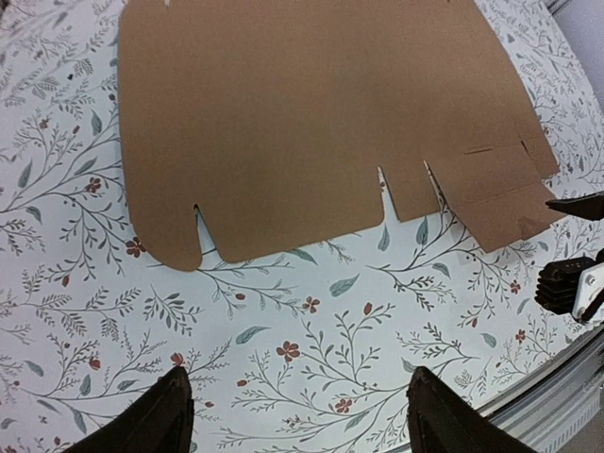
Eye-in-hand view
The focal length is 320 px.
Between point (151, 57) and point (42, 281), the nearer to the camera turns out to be point (42, 281).
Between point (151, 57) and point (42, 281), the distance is 258 millimeters.
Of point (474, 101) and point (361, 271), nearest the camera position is point (361, 271).
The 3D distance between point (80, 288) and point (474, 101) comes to 501 millimeters.
